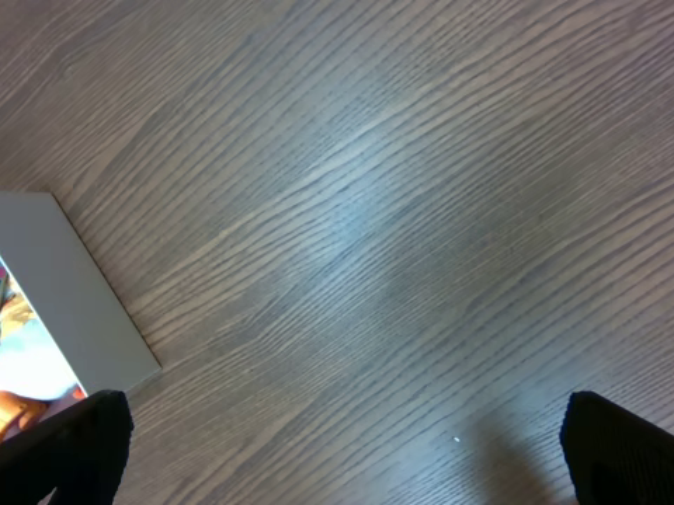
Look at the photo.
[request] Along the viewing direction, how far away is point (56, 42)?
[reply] about 40.1 centimetres
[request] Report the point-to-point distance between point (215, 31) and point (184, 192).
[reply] about 13.8 centimetres
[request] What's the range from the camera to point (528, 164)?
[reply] about 35.1 centimetres
